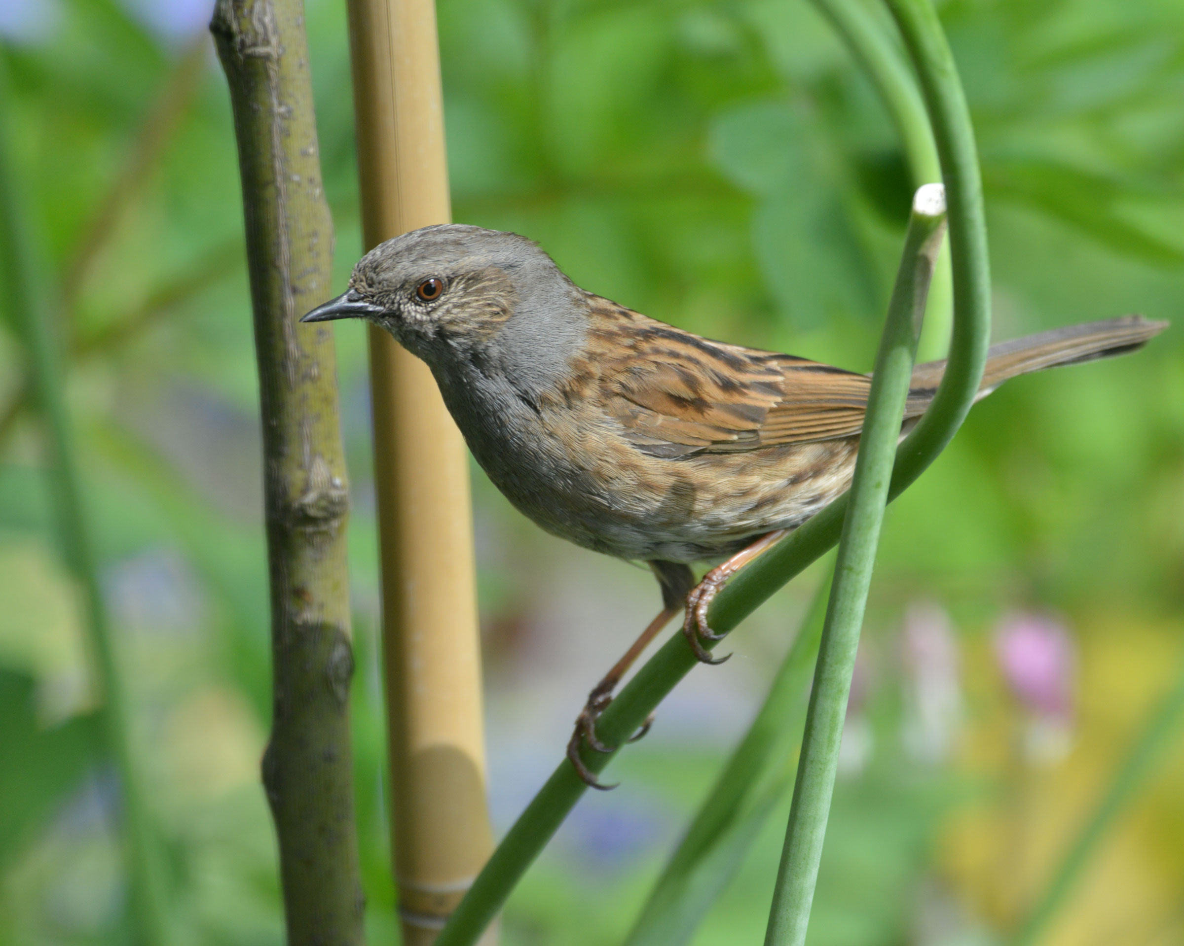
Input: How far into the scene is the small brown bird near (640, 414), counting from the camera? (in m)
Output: 0.290 m
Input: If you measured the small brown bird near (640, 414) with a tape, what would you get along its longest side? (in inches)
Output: 5.3 in
